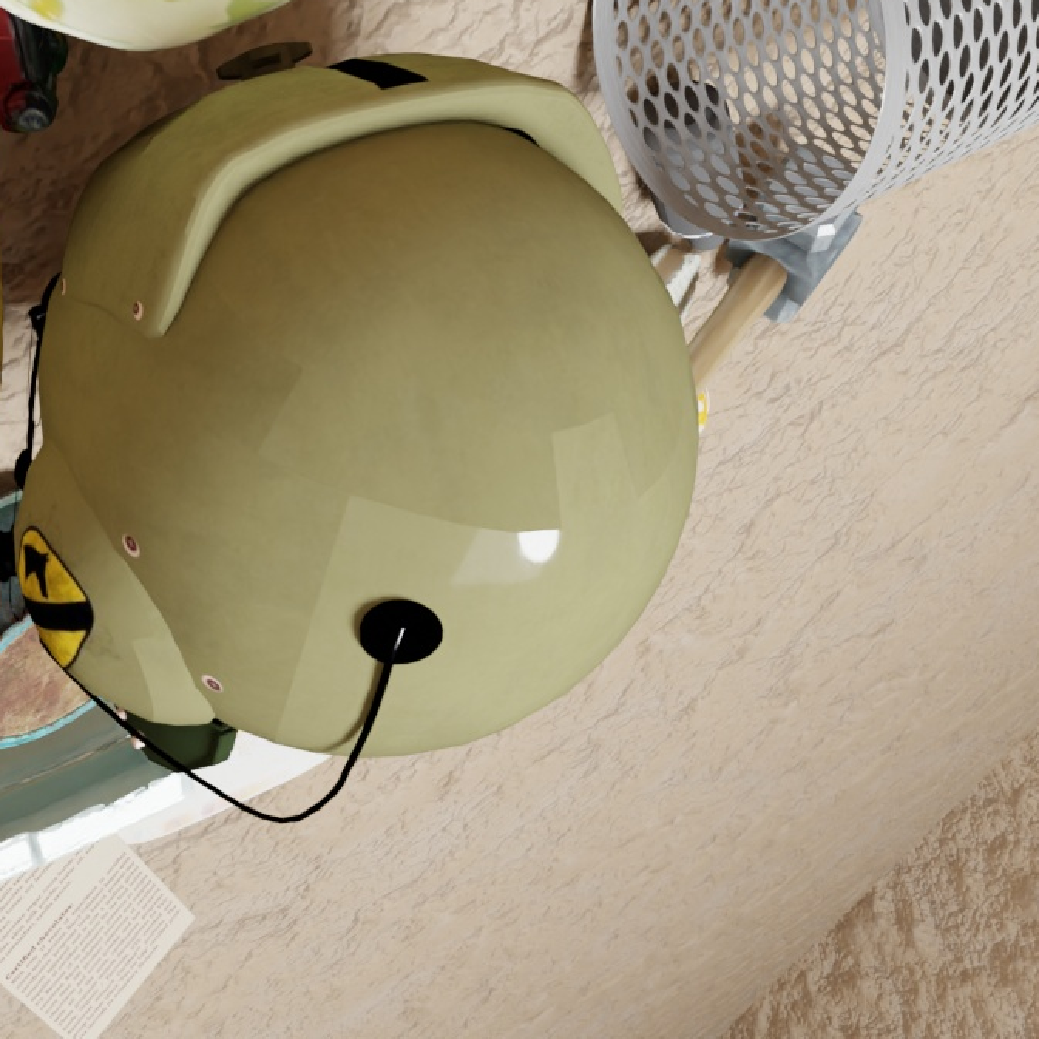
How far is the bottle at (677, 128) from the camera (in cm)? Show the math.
Edge pixels: (669, 68), (710, 248)
Physical size: about 9.4 cm
Size in the image = sqrt((710 - 669)^2 + (248 - 68)^2) = 185 px
Focal length: about 1420 px
Depth = focal length * physical size / size in the image = 1420 * 9.4 / 185 = 72.2 cm
